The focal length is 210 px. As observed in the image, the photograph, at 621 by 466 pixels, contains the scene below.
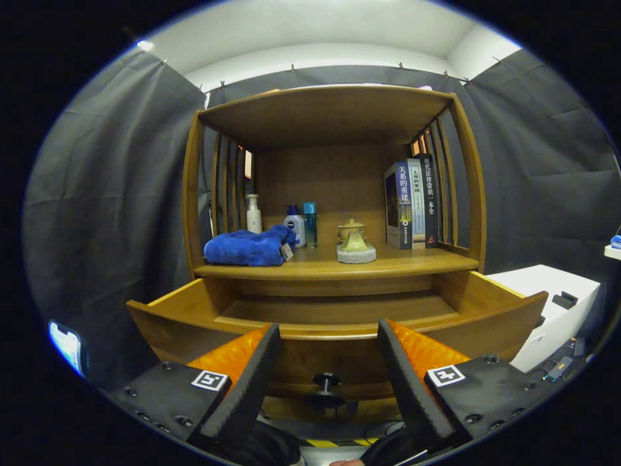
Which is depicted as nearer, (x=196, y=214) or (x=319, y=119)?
(x=196, y=214)

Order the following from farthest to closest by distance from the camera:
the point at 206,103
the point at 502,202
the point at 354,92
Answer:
the point at 206,103 > the point at 502,202 > the point at 354,92

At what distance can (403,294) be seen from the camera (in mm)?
474

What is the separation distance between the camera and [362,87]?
327 millimetres

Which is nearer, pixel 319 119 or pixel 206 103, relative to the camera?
pixel 319 119

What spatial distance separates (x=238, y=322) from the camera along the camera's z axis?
38.1cm

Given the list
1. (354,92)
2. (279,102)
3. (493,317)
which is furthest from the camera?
(279,102)

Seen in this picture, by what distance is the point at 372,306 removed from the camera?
0.434 metres

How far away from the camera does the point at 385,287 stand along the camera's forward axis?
19.34 inches

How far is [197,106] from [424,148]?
1.532m

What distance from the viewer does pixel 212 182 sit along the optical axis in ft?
1.589

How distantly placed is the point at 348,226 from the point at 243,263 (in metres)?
0.322

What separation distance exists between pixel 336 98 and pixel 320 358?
0.523 meters

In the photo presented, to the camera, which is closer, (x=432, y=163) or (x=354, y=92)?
(x=354, y=92)

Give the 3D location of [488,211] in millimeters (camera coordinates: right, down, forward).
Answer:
(965, -152, 856)

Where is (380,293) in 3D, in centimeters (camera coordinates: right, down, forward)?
(17.4, 17.5, 49.5)

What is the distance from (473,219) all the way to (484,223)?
2.7cm

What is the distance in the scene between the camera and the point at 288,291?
532mm

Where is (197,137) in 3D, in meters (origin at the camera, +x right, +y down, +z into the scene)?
(-0.259, -0.248, 0.383)

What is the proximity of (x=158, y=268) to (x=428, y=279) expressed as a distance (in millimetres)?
1178

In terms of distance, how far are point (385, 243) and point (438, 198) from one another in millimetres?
241

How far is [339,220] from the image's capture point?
695mm

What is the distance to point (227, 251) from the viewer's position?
40.1 cm
